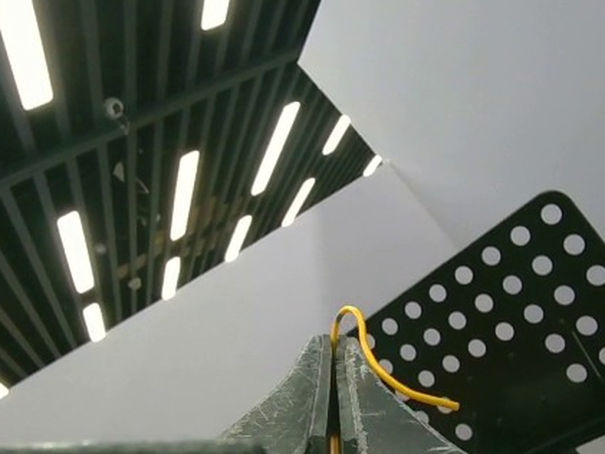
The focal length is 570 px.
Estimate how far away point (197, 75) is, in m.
3.02
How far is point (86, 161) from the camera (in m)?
3.20
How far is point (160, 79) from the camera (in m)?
2.82
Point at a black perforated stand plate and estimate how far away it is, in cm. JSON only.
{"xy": [532, 329], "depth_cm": 68.2}
